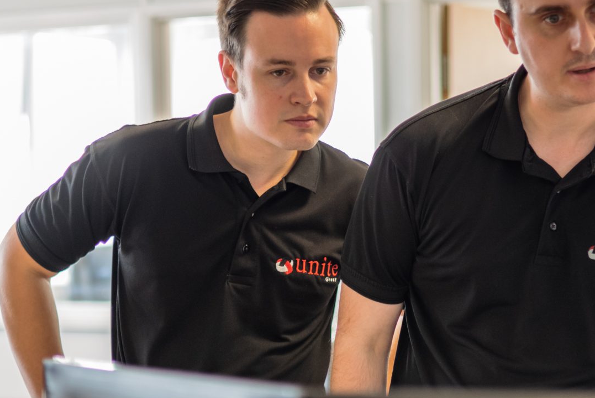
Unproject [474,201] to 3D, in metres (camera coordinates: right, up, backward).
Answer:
(0.27, 0.00, -1.85)

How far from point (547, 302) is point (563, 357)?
0.28ft

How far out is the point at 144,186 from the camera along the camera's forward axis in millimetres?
2295

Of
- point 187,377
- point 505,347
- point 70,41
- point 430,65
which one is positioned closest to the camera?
point 187,377

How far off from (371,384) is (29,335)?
823 mm

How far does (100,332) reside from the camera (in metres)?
5.50

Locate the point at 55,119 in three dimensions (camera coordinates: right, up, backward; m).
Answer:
(-1.18, 0.38, -6.03)

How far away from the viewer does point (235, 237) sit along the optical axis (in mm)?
2246

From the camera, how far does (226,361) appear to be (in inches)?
86.6

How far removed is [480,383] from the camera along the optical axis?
6.03ft

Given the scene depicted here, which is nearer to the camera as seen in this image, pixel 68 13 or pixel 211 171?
pixel 211 171

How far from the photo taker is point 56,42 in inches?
237

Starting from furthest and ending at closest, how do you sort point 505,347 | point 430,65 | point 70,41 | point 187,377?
point 70,41 → point 430,65 → point 505,347 → point 187,377

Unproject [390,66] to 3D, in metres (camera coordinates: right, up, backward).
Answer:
(0.39, 0.55, -5.11)

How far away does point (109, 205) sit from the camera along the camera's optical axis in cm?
233

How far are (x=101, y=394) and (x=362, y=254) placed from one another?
87 cm

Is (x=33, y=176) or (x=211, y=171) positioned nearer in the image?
(x=211, y=171)

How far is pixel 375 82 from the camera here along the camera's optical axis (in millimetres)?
5112

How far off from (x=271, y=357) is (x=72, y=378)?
1.09 meters

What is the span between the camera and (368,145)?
17.3 feet

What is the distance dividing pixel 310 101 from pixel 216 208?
266mm

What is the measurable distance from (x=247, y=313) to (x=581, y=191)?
695 mm

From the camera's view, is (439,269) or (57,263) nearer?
(439,269)
